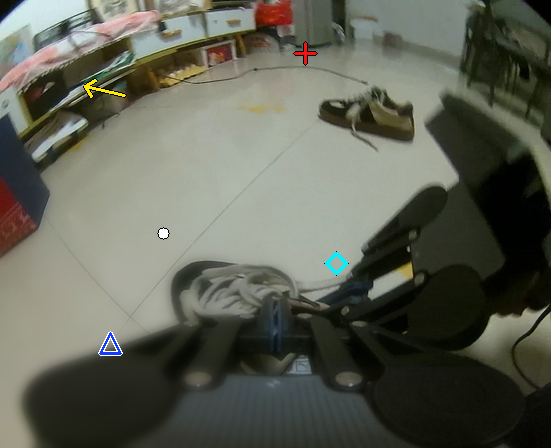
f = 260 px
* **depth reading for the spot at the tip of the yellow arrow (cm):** 68.4
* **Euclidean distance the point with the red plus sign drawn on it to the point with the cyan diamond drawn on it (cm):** 173.1
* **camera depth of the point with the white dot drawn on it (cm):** 39.6
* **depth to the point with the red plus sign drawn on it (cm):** 141.7
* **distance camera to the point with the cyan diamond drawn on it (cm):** 32.6
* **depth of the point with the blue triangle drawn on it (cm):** 27.4
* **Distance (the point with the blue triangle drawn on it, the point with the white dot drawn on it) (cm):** 19.6
